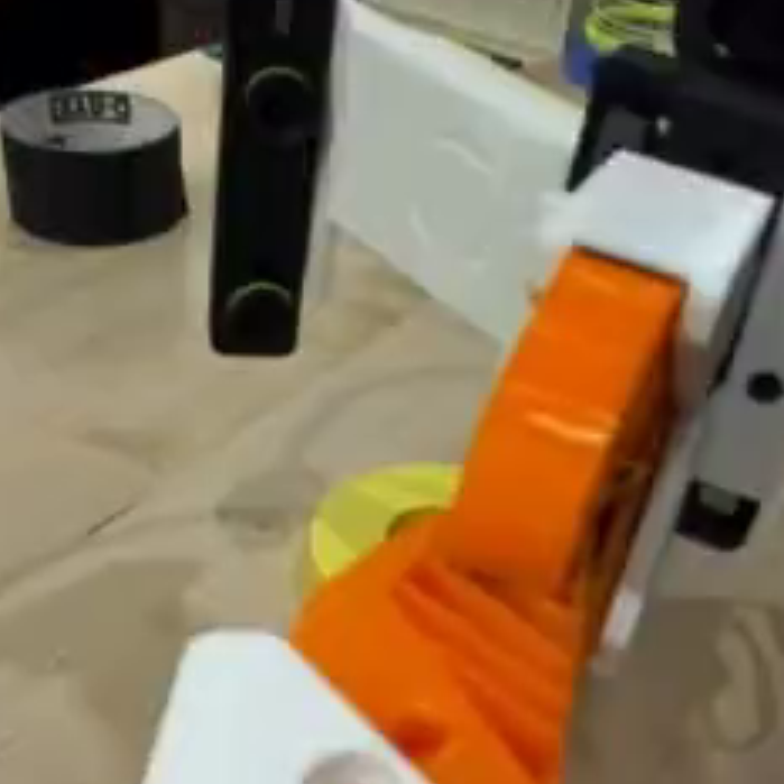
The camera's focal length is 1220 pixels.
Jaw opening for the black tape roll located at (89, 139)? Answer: about 7.9 centimetres
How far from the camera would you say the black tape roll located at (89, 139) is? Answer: about 59.2 centimetres
